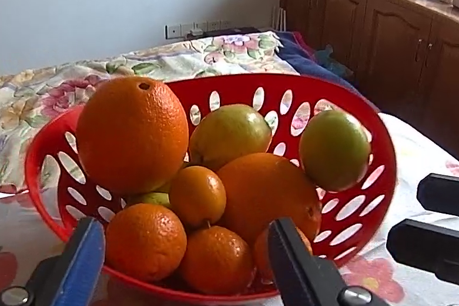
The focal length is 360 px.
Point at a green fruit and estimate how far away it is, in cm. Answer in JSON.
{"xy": [335, 144], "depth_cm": 21.7}
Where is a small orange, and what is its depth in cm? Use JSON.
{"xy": [217, 263], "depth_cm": 18.8}
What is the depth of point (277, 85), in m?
0.32
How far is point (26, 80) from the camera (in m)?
1.18
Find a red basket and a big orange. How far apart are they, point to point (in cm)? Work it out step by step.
Red basket: pixel (354, 213), depth ≈ 21.6 cm
Big orange: pixel (132, 131), depth ≈ 21.8 cm
Difference across the image ≈ 15.3 cm
Depth difference = 21.8 - 21.6 = 0.2 cm
Total distance = sqrt(difference across the image^2 + depth difference^2) = sqrt(15.3^2 + 0.2^2) = 15.3 cm
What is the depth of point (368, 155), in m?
0.22
